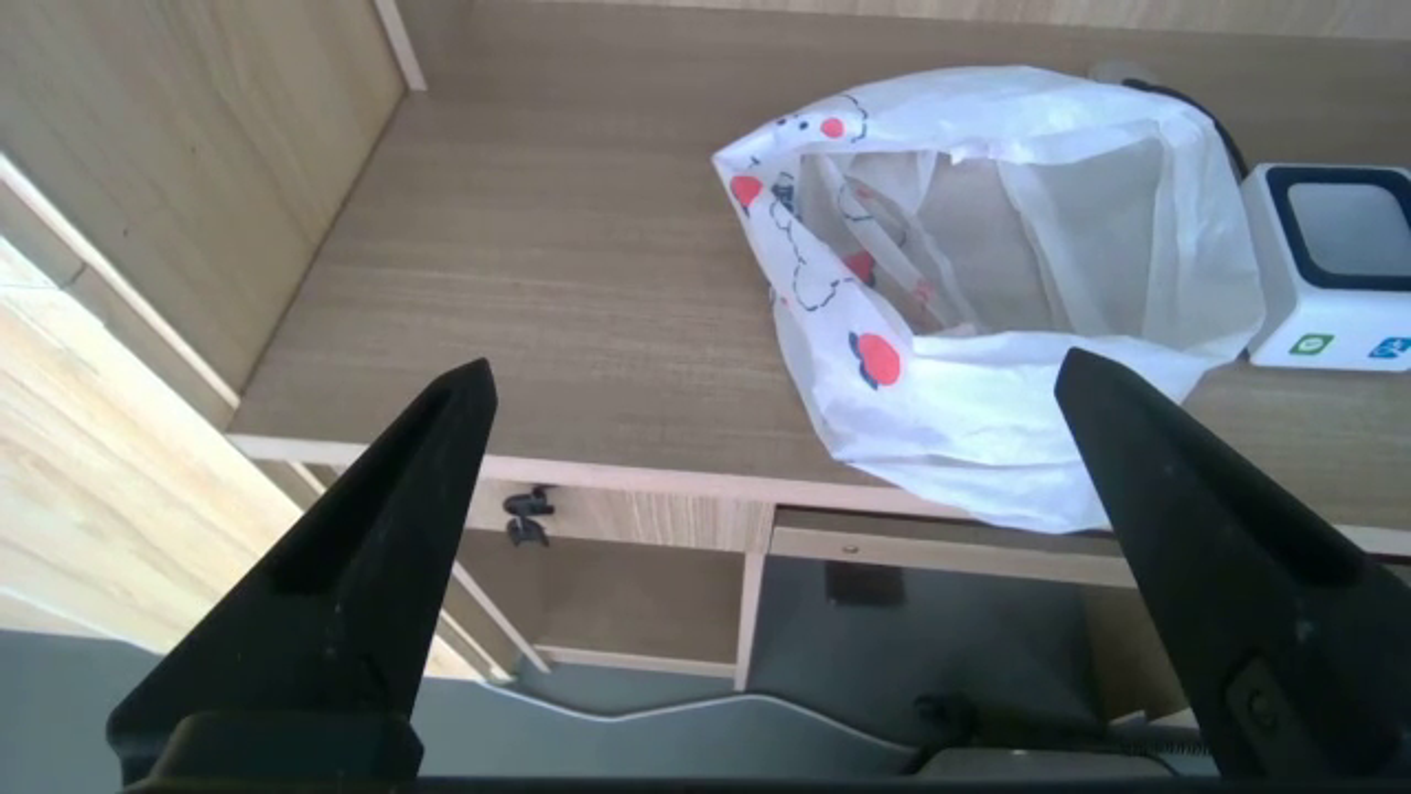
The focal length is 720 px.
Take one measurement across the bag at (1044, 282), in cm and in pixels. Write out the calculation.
Actual size ≈ 28.2 cm
Endpoints: (789, 373), (1242, 213)
Size in the image = √((1242 - 789)² + (373 - 213)²) = 480 px
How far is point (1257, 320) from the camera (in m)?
0.368
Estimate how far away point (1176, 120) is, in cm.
43.0
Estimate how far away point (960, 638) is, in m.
1.013
